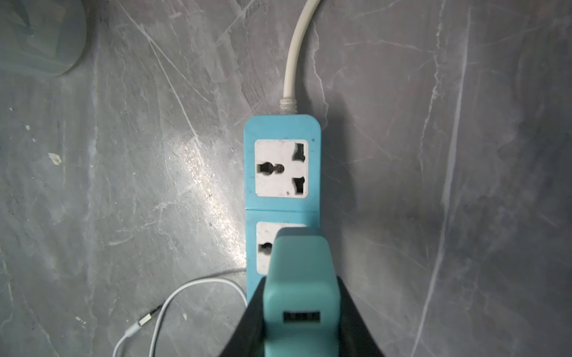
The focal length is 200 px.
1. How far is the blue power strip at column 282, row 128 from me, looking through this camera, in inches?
4.8 inches
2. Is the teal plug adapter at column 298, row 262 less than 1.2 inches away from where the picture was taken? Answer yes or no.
no
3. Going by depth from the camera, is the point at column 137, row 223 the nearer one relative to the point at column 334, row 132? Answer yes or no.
no
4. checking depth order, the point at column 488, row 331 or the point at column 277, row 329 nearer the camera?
the point at column 277, row 329
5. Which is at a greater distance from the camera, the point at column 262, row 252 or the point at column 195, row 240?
the point at column 195, row 240
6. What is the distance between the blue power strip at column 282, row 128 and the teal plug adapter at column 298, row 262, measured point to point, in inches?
2.9 inches
